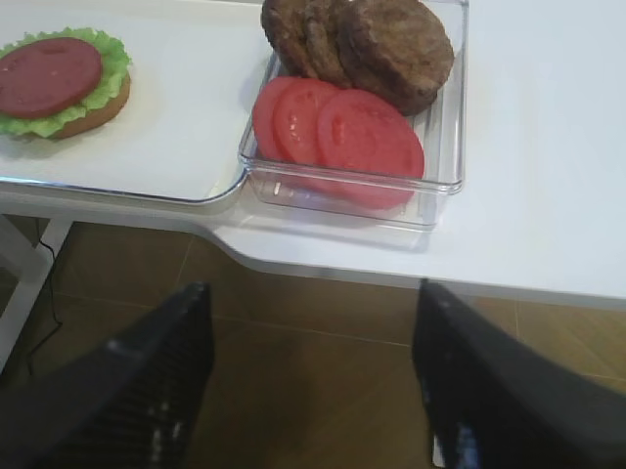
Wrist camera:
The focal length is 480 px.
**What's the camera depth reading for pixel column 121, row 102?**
Around 36.2 centimetres

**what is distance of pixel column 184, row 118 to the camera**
Around 36.3 centimetres

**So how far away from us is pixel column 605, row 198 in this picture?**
Around 32.1 centimetres

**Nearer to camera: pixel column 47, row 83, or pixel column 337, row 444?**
Pixel column 47, row 83

